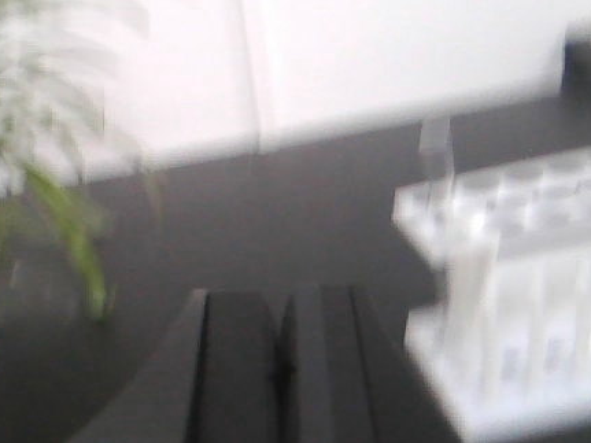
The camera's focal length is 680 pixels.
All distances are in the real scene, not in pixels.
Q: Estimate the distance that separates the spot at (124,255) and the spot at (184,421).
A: about 58.2 cm
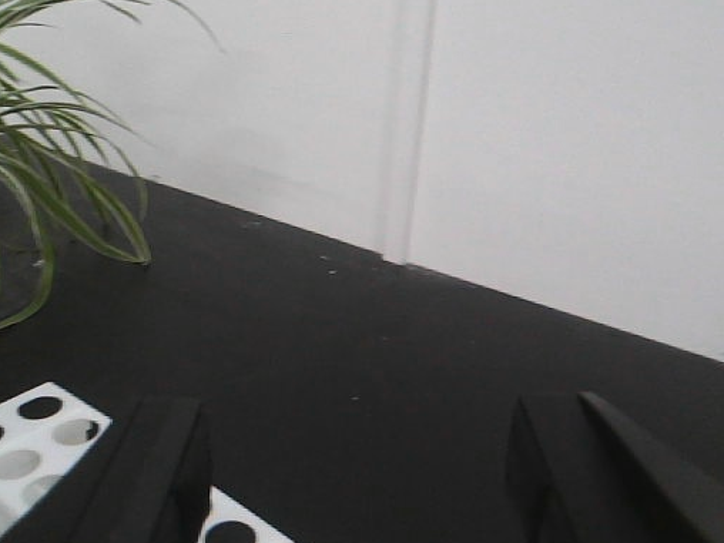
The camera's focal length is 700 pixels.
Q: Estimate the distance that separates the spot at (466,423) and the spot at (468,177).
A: about 31.2 cm
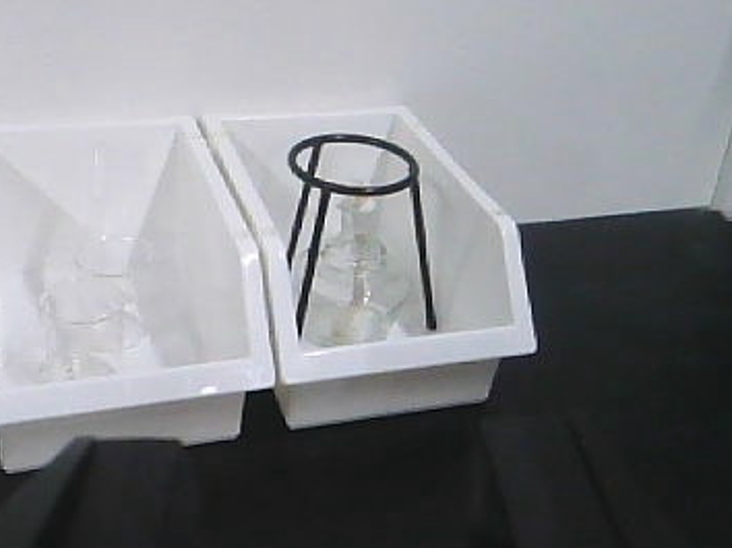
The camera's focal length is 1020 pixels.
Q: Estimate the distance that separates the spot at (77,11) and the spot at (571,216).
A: about 45.3 cm
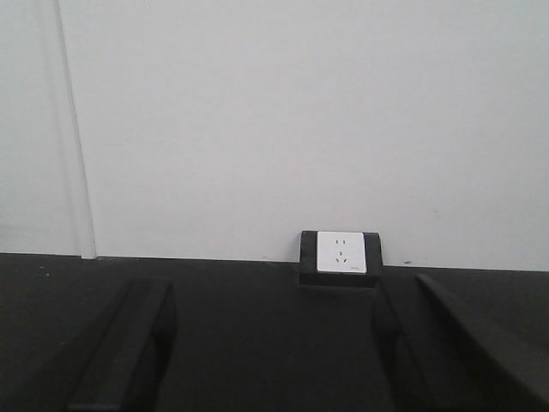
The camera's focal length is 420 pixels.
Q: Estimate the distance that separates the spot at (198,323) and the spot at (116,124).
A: about 40.7 cm
